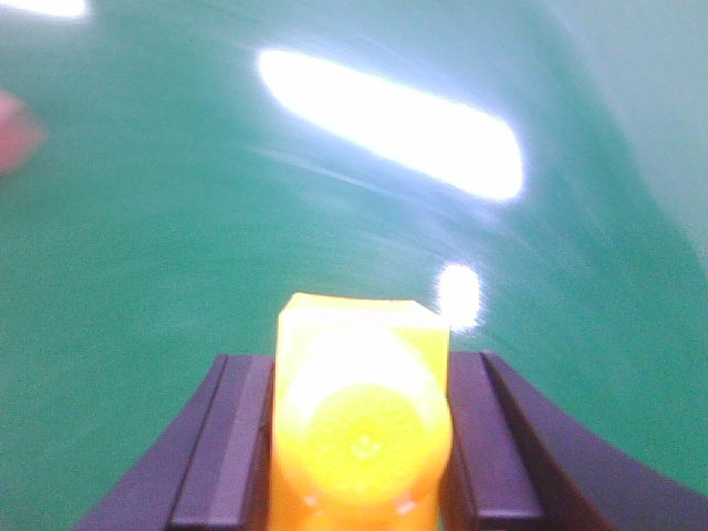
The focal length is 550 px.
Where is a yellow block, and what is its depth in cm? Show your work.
Location: (362, 426)
Edges: (274, 411), (450, 419)
Span in pixels = √((450 - 274)² + (419 - 411)²) = 176 px
Physical span ≈ 2.8 cm
Distance from the camera = focal length × physical span / span in pixels = 550 × 2.8 / 176 = 8.8 cm
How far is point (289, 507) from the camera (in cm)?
9.0
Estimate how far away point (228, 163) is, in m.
0.343
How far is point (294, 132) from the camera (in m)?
0.355
